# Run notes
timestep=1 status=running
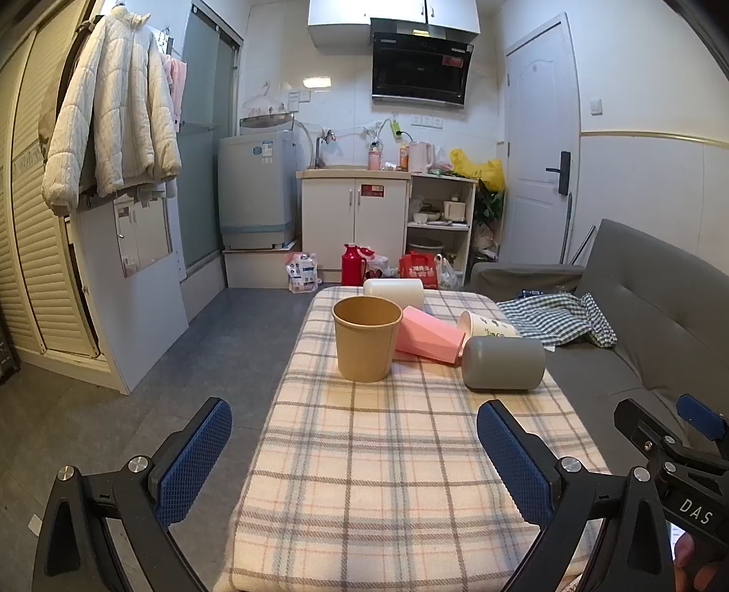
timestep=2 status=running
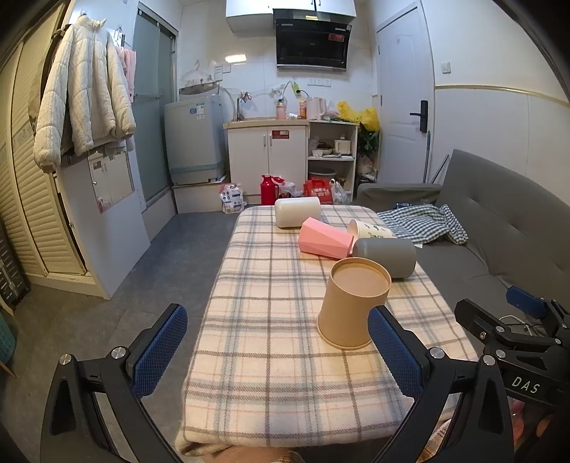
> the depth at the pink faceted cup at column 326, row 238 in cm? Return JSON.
{"estimate_cm": 38.9}
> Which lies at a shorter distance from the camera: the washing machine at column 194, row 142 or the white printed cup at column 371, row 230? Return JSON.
{"estimate": "white printed cup"}
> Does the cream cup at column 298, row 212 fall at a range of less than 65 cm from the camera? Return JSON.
{"estimate": true}
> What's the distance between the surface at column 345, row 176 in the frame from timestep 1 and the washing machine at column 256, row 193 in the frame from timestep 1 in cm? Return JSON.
{"estimate_cm": 58.9}
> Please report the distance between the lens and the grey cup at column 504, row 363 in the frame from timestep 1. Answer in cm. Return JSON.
{"estimate_cm": 33.3}
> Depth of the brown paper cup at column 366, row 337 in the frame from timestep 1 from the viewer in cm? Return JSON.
{"estimate_cm": 34.1}
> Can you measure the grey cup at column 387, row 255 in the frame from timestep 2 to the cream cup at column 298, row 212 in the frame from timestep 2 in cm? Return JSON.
{"estimate_cm": 23.0}
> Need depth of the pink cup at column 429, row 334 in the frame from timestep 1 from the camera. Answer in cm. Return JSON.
{"estimate_cm": 40.3}
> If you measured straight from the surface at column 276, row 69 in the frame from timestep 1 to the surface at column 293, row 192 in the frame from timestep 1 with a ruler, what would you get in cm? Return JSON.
{"estimate_cm": 115.2}
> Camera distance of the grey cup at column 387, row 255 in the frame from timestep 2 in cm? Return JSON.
{"estimate_cm": 32.0}
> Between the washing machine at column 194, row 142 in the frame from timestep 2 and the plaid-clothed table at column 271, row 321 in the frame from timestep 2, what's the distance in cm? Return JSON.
{"estimate_cm": 181.5}
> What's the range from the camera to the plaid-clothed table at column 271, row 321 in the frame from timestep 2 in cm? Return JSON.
{"estimate_cm": 28.8}
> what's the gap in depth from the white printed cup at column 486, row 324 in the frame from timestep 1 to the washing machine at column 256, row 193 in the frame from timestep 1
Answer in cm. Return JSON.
{"estimate_cm": 135.6}
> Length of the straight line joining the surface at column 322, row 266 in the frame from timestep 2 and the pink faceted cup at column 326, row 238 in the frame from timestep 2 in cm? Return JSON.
{"estimate_cm": 5.3}
